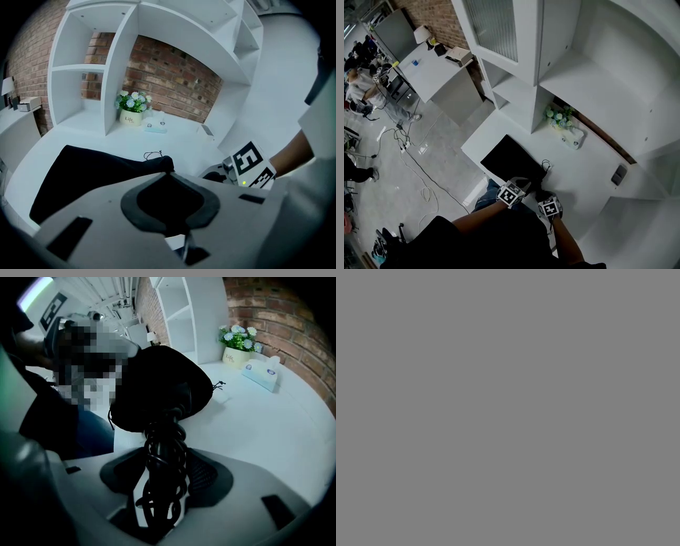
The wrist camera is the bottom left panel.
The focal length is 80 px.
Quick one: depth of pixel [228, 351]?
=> 25.0cm
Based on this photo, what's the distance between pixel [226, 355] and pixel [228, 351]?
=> 2.2cm
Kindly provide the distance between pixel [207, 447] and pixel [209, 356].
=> 39.8cm
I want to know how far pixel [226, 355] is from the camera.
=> 27.2cm
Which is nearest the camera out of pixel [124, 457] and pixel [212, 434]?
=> Pixel [124, 457]
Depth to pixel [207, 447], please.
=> 12.2cm
